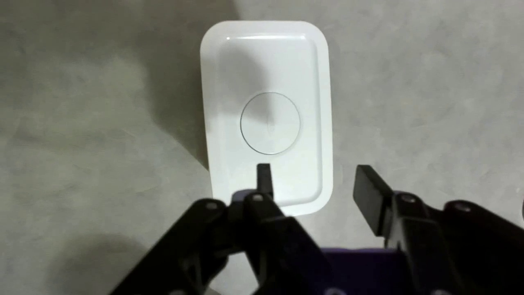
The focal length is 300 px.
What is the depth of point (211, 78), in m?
0.226
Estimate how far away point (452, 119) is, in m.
0.478
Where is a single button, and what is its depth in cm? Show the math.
Position in the image: (270, 123)
Edges: (270, 92), (270, 154)
Apparent size = 154 − 92 = 62 px
Physical size ≈ 5.0 cm
Distance from the camera = focal length × physical size ÷ apparent size = 300 × 5.0 ÷ 62 = 24.2 cm
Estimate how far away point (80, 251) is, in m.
0.371
